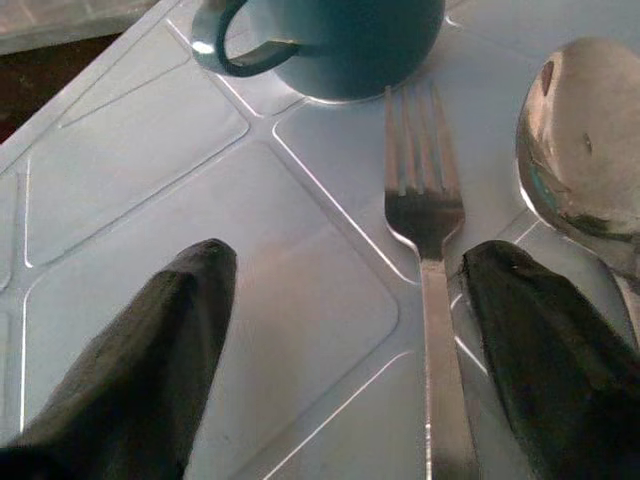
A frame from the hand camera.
Which is the more distant of the point at column 227, row 92 and the spoon at column 574, row 151? Answer in JSON.
=> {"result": "point at column 227, row 92"}
Tell me how far into the scene the metal fork at column 424, row 200 sits, measured from the camera. Answer in millimetres. No need to be exact. Answer in JSON.
=> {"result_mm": 122}
The point at column 44, row 375 or the point at column 517, row 295, farther from camera? Answer in JSON.
=> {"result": "point at column 44, row 375"}
Find the distance between the point at column 267, row 248 and the metal fork at column 424, row 200. Answer in millimetres. No need to be exact. Answer in JSON.
=> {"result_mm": 50}
